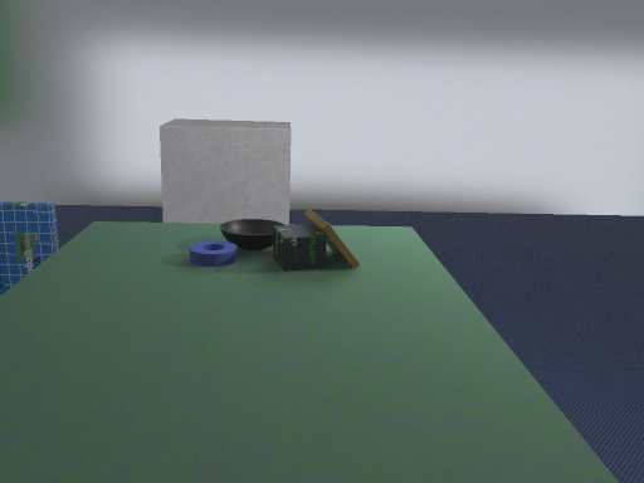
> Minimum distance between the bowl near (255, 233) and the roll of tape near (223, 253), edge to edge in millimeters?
9
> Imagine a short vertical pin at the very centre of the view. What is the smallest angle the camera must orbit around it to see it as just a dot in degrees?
74
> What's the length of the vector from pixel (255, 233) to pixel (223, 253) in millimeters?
146
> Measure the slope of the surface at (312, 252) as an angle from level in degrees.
90
